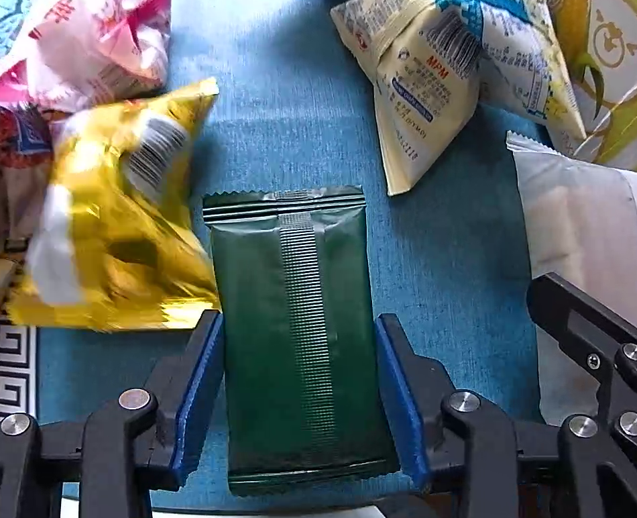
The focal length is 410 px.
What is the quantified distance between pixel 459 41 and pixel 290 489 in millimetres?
176

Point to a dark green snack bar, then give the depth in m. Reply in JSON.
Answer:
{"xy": [298, 338], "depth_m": 0.117}

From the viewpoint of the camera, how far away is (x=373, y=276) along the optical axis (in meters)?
0.18

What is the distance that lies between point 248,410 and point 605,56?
0.696 feet

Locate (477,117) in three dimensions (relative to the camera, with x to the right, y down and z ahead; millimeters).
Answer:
(92, -80, 215)

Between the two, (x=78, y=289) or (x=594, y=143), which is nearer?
(x=78, y=289)

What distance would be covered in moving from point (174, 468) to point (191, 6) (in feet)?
0.84

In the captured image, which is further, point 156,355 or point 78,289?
point 156,355

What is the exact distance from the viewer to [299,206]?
0.13 meters

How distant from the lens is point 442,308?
0.597 feet

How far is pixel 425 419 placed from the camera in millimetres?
76

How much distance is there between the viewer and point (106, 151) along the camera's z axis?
0.14 metres

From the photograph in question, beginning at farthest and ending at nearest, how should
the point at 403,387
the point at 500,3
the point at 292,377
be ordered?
the point at 500,3 → the point at 292,377 → the point at 403,387

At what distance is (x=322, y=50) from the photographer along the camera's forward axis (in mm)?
217

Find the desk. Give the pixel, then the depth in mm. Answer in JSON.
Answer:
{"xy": [281, 76], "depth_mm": 209}

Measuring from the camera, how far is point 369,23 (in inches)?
6.77

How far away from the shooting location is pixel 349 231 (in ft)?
0.41

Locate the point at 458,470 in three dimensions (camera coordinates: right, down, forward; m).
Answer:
(0.026, 0.040, 0.067)

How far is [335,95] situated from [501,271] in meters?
0.13

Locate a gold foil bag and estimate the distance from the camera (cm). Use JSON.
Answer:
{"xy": [114, 224], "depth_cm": 13.3}
